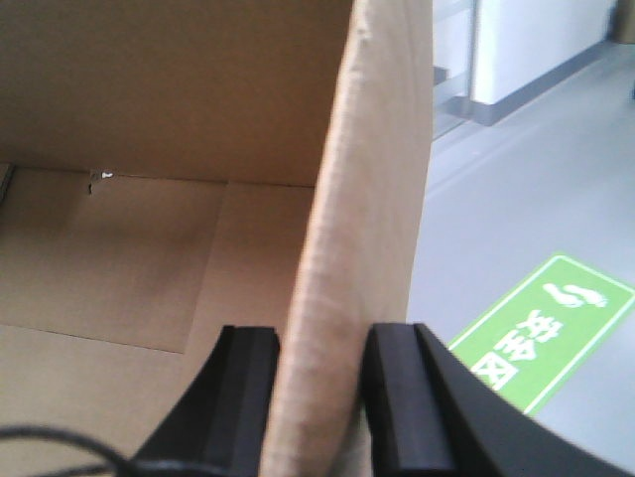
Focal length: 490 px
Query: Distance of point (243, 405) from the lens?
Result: ~8.5 centimeters
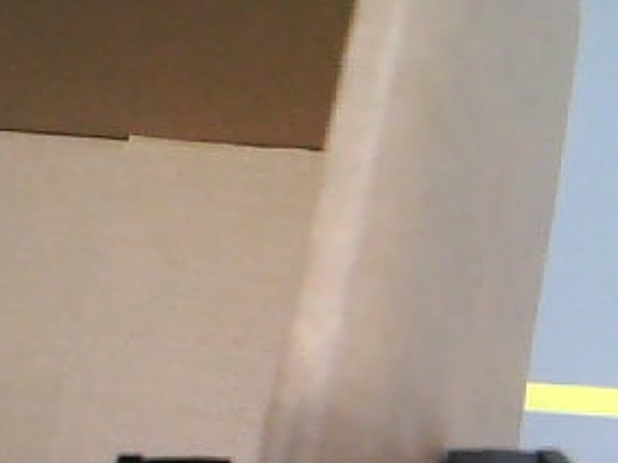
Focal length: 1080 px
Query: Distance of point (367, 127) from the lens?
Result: ~8.8 centimeters
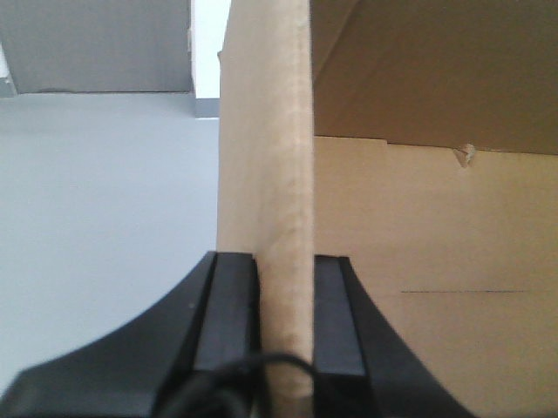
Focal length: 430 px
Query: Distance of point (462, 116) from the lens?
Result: ~34.5 centimeters
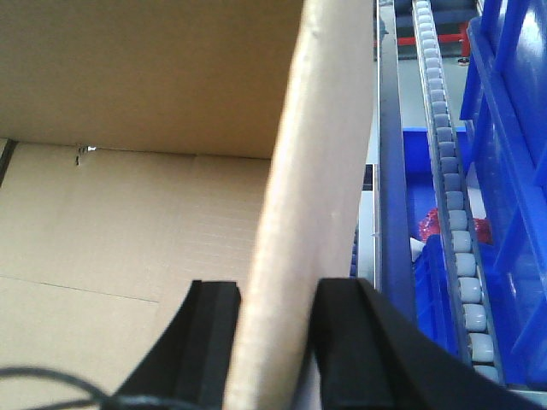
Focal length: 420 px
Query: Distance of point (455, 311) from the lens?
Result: ~50.0 centimeters
